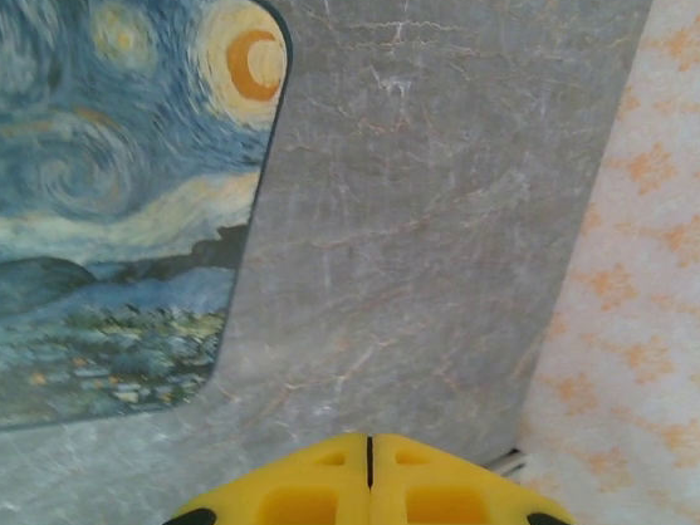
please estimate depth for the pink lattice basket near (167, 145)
not in this picture
Can you see the flat blue-and-yellow Starry Night box?
yes
